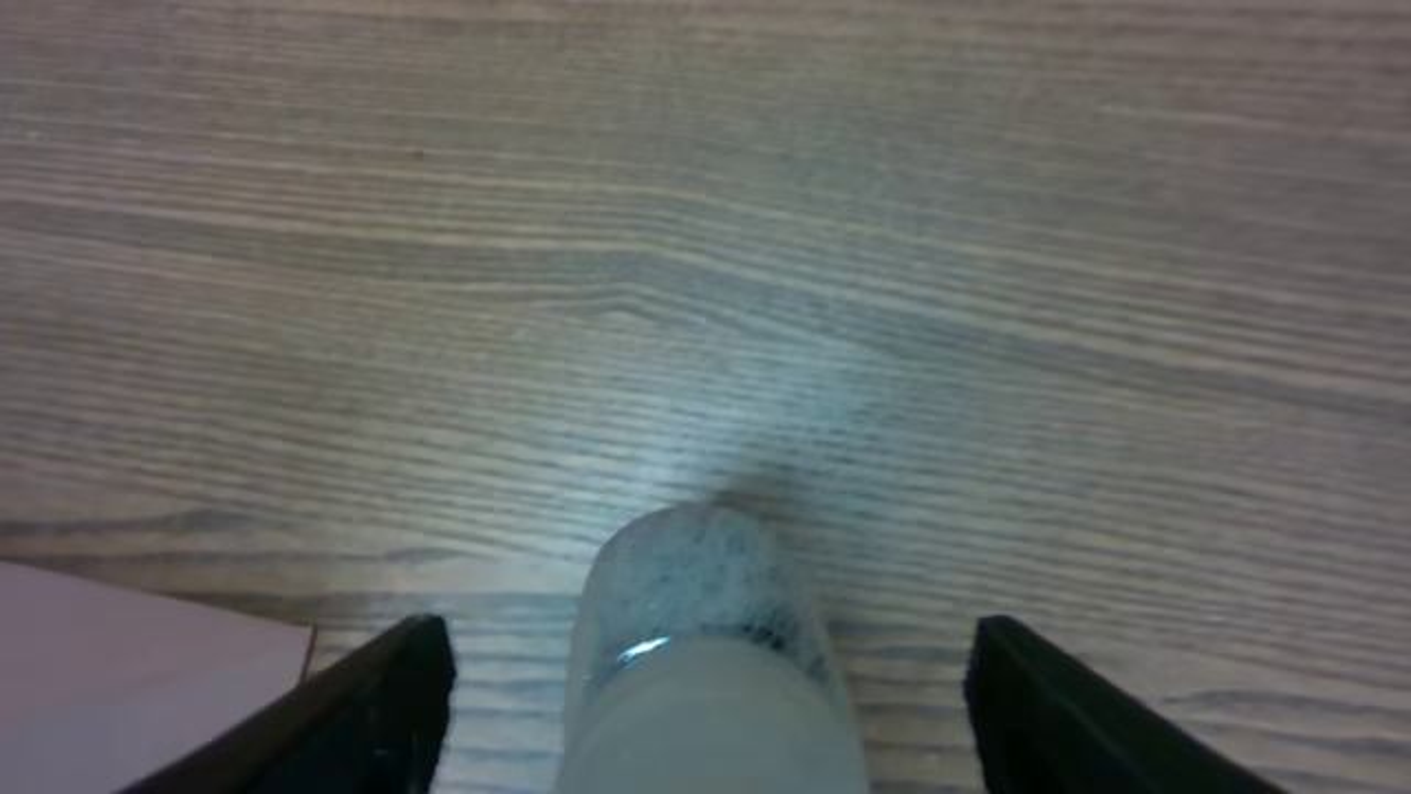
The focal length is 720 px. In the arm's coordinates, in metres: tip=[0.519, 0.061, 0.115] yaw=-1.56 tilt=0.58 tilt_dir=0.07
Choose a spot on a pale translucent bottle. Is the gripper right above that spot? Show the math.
Pale translucent bottle: pixel (697, 596)
Going straight down, the gripper lands at: (704, 626)
Offset right in the image ≈ -0.001 m
Offset up in the image ≈ 0.004 m
Image right, in the arm's axes = (cos(yaw), sin(yaw)) = (cos(-1.56), sin(-1.56)) = (0.011, -1.000)
Image up, in the arm's axes = (-sin(yaw), cos(yaw)) = (1.000, 0.011)
Move = offset right × image right + offset up × image up = -0.001 × (0.011, -1.000) + 0.004 × (1.000, 0.011) = (0.004, 0.001) m
Goal = tip + move = (0.519, 0.061) + (0.004, 0.001) = (0.523, 0.062) m
Distance to move = √(0.004² + 0.001²) = 0.004 m
Lined up (within 0.02 m)? 0.004 < 0.02, so yes
